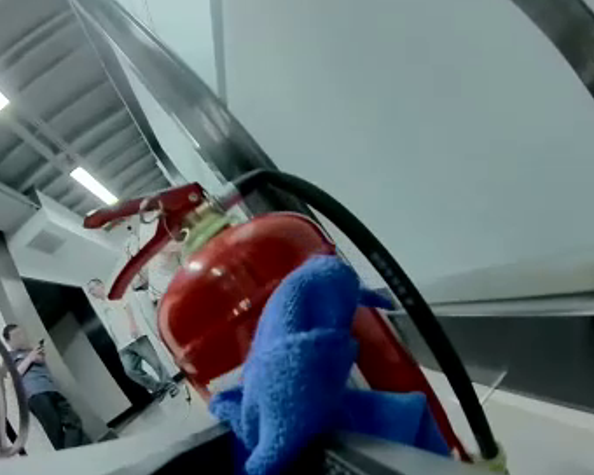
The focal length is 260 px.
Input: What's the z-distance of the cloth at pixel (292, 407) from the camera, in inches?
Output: The cloth at pixel (292, 407) appears at a camera distance of 2.9 inches.
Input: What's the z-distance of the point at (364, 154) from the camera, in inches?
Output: The point at (364, 154) appears at a camera distance of 15.7 inches.
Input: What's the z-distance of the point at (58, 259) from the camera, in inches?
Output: The point at (58, 259) appears at a camera distance of 125.6 inches.
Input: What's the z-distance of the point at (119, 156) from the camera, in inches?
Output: The point at (119, 156) appears at a camera distance of 139.8 inches.
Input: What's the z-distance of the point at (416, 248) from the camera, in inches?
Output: The point at (416, 248) appears at a camera distance of 16.4 inches.
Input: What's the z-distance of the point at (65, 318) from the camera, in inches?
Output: The point at (65, 318) appears at a camera distance of 149.2 inches.
